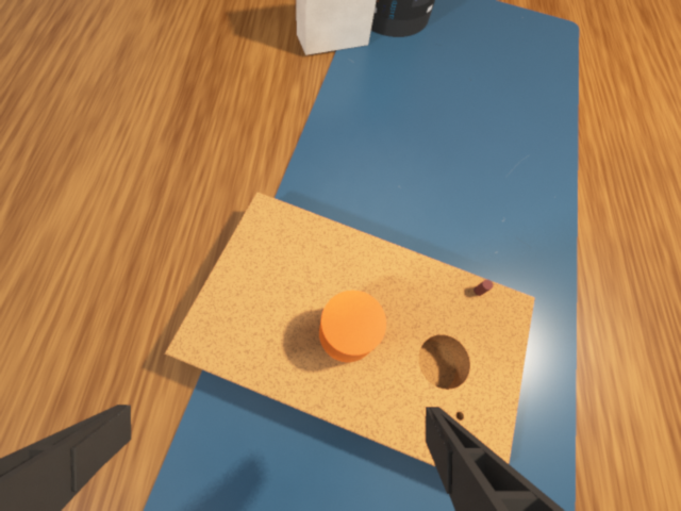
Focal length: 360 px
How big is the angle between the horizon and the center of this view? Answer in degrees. 66°.
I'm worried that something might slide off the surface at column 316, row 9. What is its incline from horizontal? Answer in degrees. 90°.
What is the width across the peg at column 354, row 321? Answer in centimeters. 3cm.
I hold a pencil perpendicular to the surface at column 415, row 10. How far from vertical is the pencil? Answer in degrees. 90°.
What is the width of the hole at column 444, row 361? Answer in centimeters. 3cm.
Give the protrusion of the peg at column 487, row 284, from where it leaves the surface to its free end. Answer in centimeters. 1cm.
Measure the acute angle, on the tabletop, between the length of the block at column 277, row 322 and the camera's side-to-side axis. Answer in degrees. 21°.
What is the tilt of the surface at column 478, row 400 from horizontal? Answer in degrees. 0°.
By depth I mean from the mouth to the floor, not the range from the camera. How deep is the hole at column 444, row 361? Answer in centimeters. 2cm.
